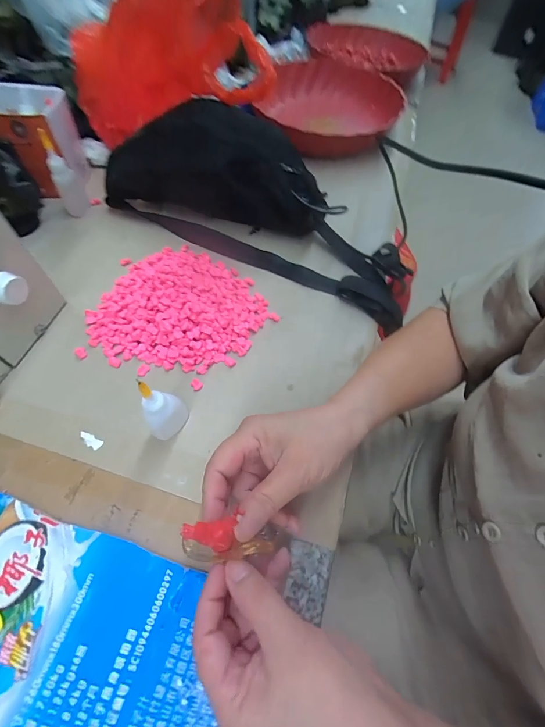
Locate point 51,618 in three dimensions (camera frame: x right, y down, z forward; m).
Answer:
(-0.150, 0.173, 0.225)

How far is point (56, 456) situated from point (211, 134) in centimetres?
33.9

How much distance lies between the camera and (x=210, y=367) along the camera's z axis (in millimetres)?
326

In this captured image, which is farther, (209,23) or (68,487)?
(209,23)

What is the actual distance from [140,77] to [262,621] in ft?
1.805

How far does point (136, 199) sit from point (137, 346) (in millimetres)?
224

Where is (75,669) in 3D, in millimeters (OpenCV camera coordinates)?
(-126, 196, 213)

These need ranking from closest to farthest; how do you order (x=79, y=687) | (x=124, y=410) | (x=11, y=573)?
(x=79, y=687) → (x=11, y=573) → (x=124, y=410)

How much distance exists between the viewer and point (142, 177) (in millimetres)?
391

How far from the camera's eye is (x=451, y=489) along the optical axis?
29.3cm

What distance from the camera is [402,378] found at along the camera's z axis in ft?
0.953

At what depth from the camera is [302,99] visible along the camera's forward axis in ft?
1.931

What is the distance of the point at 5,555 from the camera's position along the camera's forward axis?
24.0 cm

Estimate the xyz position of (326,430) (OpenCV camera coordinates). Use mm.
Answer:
(37, 46, 228)

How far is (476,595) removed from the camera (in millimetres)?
269

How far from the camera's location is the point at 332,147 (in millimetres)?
487

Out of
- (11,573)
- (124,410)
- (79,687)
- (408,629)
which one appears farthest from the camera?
(408,629)

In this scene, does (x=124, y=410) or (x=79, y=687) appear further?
(x=124, y=410)

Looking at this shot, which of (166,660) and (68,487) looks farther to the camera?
(68,487)

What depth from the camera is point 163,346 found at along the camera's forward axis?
328 millimetres

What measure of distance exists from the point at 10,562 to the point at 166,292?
247mm

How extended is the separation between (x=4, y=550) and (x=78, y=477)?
63mm

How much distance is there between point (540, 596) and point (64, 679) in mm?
297
